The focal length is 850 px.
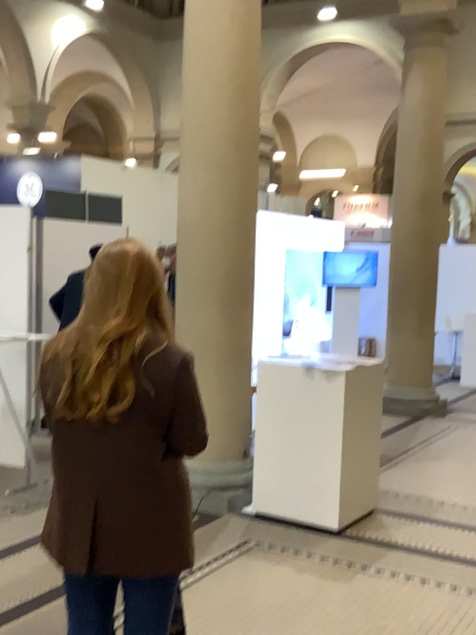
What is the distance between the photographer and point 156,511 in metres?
2.32

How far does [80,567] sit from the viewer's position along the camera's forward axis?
233 cm

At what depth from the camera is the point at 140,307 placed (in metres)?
2.33

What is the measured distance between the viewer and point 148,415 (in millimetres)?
2270

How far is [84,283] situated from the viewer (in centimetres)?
239

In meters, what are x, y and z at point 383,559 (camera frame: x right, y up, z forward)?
(0.80, -1.32, 4.61)

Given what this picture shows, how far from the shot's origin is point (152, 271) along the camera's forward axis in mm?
2373

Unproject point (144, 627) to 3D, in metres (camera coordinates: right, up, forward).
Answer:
(-0.26, -0.87, 2.38)

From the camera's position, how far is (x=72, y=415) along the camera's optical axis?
2306 millimetres

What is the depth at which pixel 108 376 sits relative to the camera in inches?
88.6

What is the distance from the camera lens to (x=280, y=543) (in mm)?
4829
